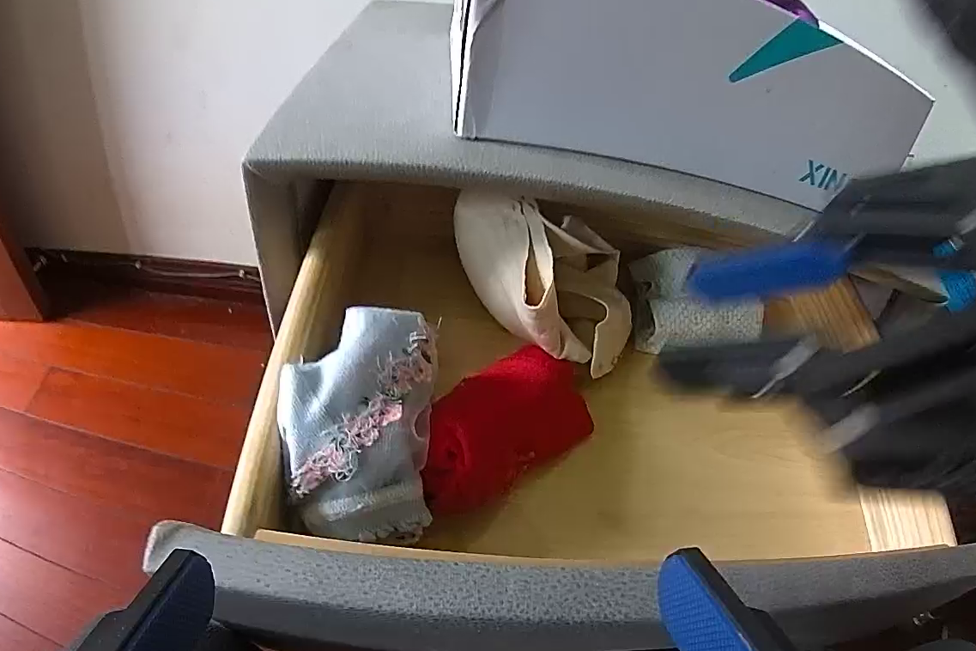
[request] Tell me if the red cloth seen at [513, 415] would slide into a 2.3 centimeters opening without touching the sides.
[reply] No
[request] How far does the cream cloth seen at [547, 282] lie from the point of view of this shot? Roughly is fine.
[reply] 27 centimeters
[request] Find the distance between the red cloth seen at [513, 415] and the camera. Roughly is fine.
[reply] 25 centimeters
